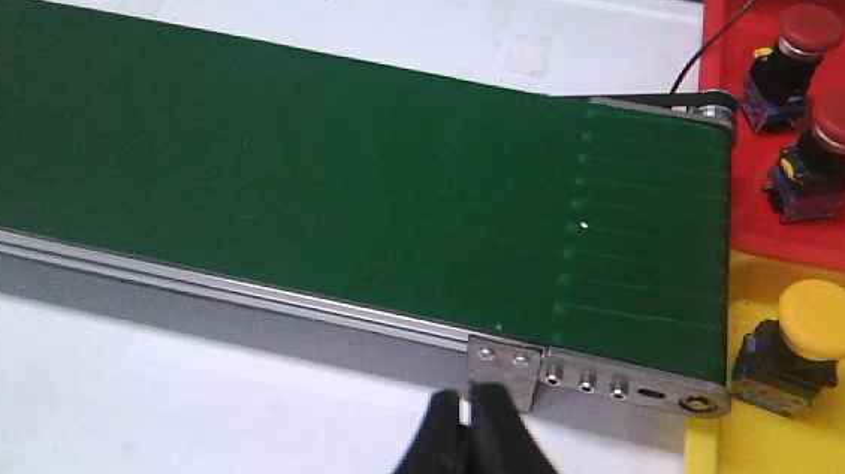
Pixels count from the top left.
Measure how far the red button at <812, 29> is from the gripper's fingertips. 39.3 cm
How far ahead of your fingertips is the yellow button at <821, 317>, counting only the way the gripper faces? 18.9 cm
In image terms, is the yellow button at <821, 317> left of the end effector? no
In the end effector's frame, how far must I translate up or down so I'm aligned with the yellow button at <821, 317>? 6.9 cm down
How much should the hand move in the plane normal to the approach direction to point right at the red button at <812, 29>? 19.2 cm right / 3.8 cm up
